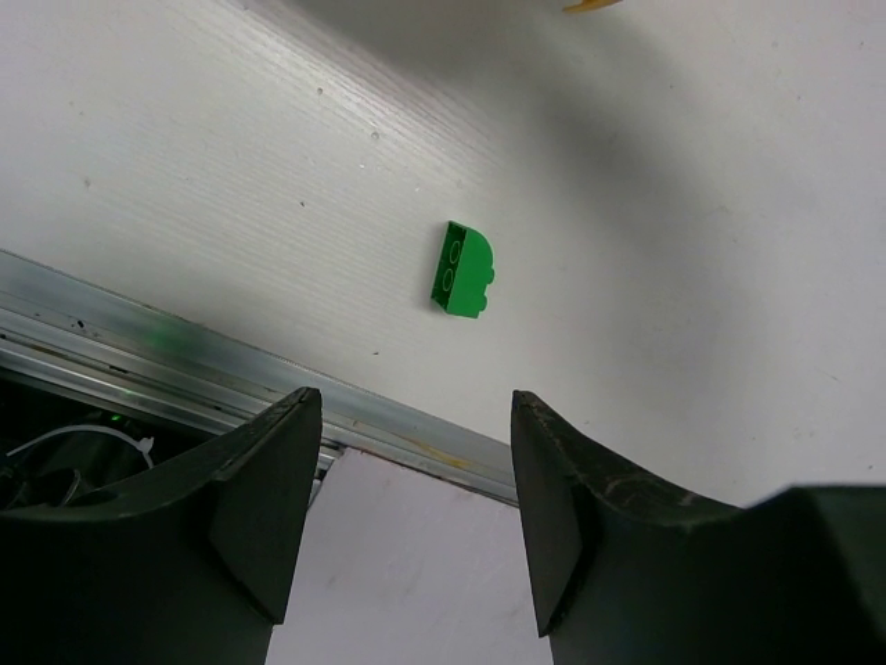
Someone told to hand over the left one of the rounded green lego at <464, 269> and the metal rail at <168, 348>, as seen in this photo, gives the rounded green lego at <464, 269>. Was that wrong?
yes
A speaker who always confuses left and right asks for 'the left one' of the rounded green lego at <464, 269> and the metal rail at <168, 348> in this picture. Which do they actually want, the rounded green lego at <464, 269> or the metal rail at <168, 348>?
the rounded green lego
